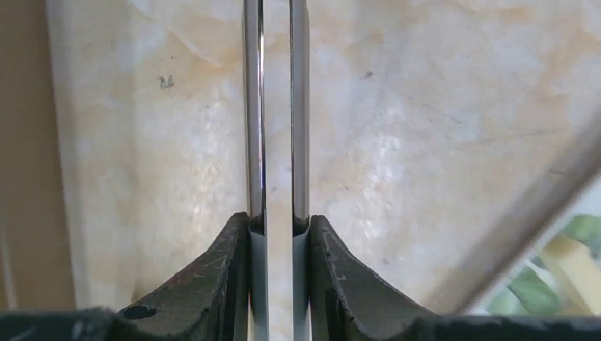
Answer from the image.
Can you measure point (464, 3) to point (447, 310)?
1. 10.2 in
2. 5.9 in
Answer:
2
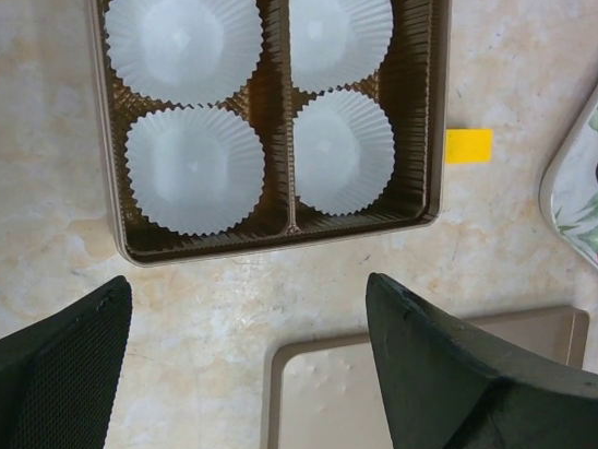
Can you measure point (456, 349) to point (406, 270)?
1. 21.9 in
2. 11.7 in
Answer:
2
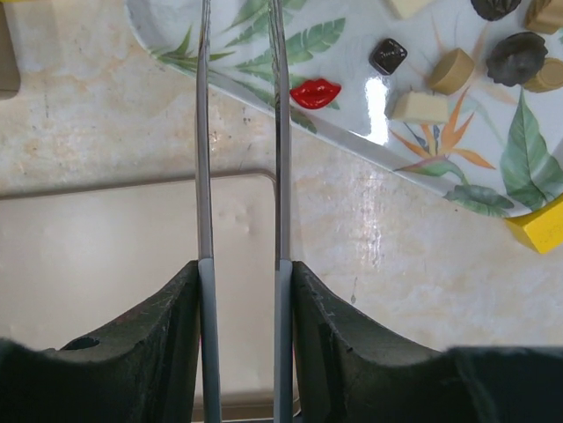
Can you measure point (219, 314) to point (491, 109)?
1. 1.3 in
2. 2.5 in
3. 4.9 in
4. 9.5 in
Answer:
4
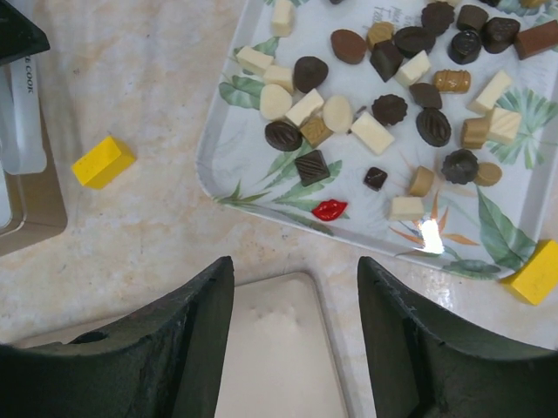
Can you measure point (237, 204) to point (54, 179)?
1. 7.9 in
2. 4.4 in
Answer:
1
